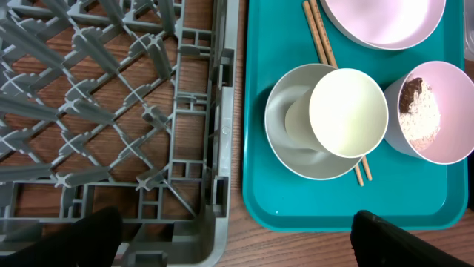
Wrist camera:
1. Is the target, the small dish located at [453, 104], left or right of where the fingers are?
right
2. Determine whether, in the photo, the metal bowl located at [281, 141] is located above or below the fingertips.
above
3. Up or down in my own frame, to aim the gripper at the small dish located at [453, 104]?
down
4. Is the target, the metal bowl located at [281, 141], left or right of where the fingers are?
right
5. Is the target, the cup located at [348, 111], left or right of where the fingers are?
right
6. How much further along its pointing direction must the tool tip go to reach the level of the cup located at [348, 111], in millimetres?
129 millimetres
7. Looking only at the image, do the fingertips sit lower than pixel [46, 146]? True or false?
true
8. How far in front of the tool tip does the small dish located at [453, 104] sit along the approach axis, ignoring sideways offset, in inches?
8 inches
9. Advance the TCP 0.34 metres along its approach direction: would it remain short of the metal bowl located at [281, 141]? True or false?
false
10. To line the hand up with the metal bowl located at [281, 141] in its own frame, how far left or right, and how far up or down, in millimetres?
52 millimetres right; 59 millimetres down
